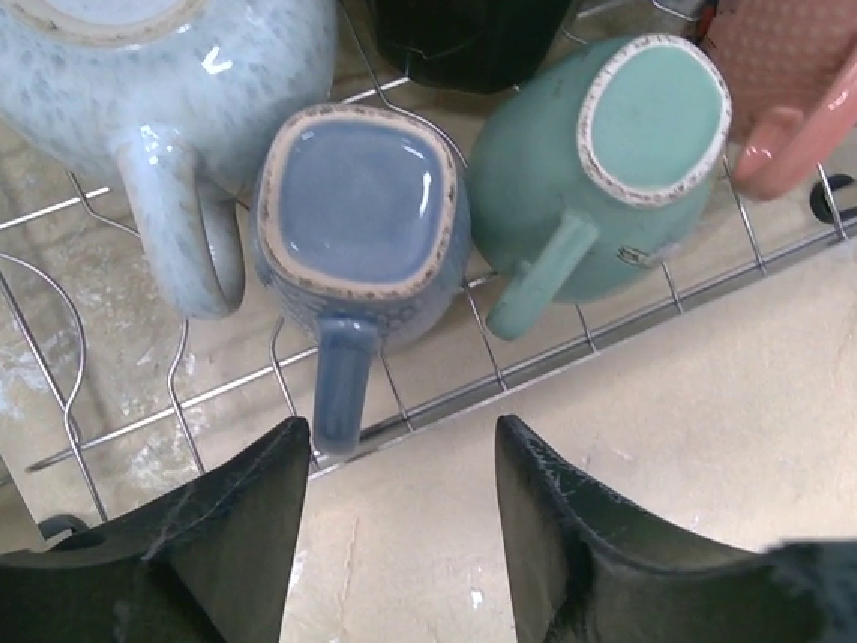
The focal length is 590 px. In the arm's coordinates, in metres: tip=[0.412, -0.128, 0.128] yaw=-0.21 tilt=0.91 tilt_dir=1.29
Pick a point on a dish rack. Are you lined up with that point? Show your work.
Dish rack: at (411, 416)
Going straight down, the gripper lands at: (387, 405)
Offset right in the picture ≈ 0.010 m
Offset up in the picture ≈ -0.005 m
Picture right, in the arm's axes = (cos(yaw), sin(yaw)) = (cos(-0.21), sin(-0.21)) = (0.978, -0.208)
Picture up, in the arm's axes = (-sin(yaw), cos(yaw)) = (0.208, 0.978)
Move = offset right · picture right + offset up · picture up = 0.010 · (0.978, -0.208) + (-0.005) · (0.208, 0.978) = (0.009, -0.007) m
New position = tip + move = (0.412, -0.128) + (0.009, -0.007) = (0.421, -0.135) m
Distance to move = √(0.009² + (-0.007)²) = 0.011 m
Lined up (within 0.02 m)? 0.011 < 0.02, so yes
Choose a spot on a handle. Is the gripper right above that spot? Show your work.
Handle: at (188, 227)
Going straight down, the gripper lands at: (387, 405)
Offset right in the picture ≈ -0.054 m
Offset up in the picture ≈ 0.050 m
Picture right, in the arm's axes = (cos(yaw), sin(yaw)) = (cos(-0.21), sin(-0.21)) = (0.978, -0.208)
Picture up, in the arm's axes = (-sin(yaw), cos(yaw)) = (0.208, 0.978)
Move = offset right · picture right + offset up · picture up = -0.054 · (0.978, -0.208) + 0.050 · (0.208, 0.978) = (-0.042, 0.060) m
New position = tip + move = (0.412, -0.128) + (-0.042, 0.060) = (0.370, -0.068) m
Distance to move = √((-0.042)² + 0.060²) = 0.073 m
Lined up (within 0.02 m)? 0.073 ≥ 0.02, so no
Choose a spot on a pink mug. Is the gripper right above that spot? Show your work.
Pink mug: at (805, 41)
Going straight down, the gripper lands at: (387, 405)
Offset right in the picture ≈ 0.117 m
Offset up in the picture ≈ 0.112 m
Picture right, in the arm's axes = (cos(yaw), sin(yaw)) = (cos(-0.21), sin(-0.21)) = (0.978, -0.208)
Picture up, in the arm's axes = (-sin(yaw), cos(yaw)) = (0.208, 0.978)
Move = offset right · picture right + offset up · picture up = 0.117 · (0.978, -0.208) + 0.112 · (0.208, 0.978) = (0.138, 0.085) m
New position = tip + move = (0.412, -0.128) + (0.138, 0.085) = (0.550, -0.043) m
Distance to move = √(0.138² + 0.085²) = 0.162 m
Lined up (within 0.02 m)? 0.162 ≥ 0.02, so no
